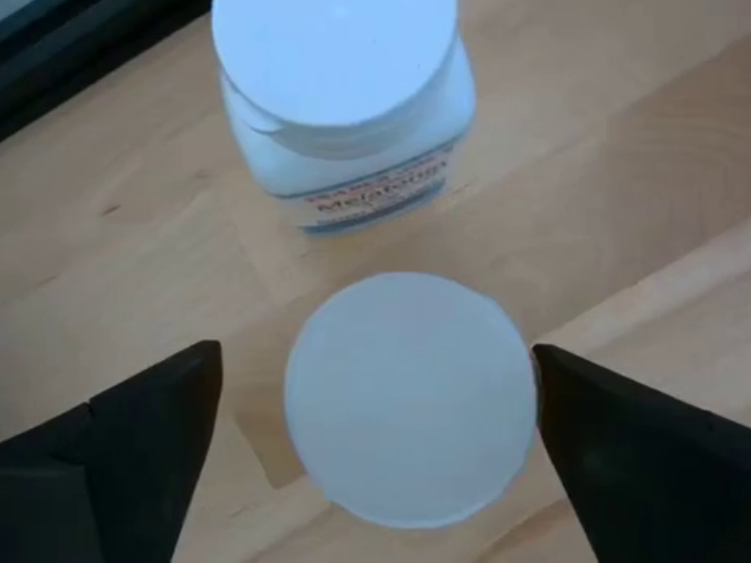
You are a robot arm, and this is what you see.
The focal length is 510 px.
### what is distance of the round white-capped bottle at 407,395 to the camera
I need it in millimetres. No need to be exact.
Approximately 89 millimetres.

